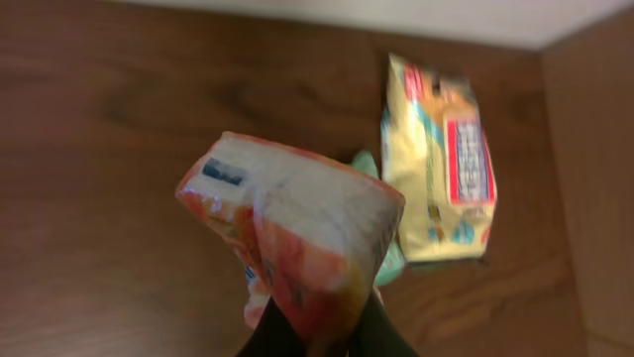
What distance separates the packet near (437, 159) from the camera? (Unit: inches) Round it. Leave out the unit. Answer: 13
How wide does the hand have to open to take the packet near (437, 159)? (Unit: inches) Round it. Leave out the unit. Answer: 4
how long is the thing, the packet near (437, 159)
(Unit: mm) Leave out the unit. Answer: 181
